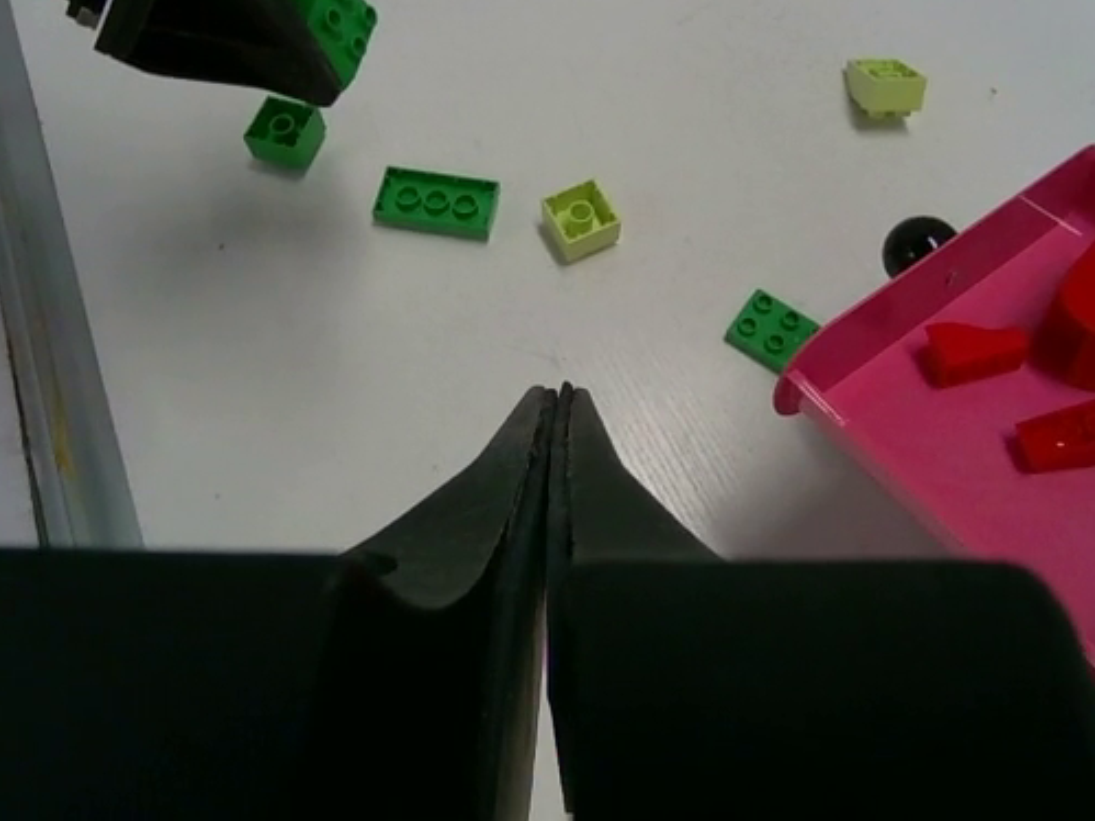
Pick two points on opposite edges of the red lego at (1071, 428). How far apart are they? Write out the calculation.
Actual span: about 2.0 cm
Opposite edges: (1069, 407), (1077, 465)
Span in the image = sqrt((1077 - 1069)^2 + (465 - 407)^2) = 59 px
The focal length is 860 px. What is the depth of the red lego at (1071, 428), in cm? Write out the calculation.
Depth = focal length * actual span / span in the image = 860 * 2.0 / 59 = 29.2 cm
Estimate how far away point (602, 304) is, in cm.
45.4
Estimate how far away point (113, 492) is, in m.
0.40
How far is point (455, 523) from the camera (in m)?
0.09
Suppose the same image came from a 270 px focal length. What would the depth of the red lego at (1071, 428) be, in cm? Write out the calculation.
Depth = focal length * actual span / span in the image = 270 * 2.0 / 59 = 9.2 cm
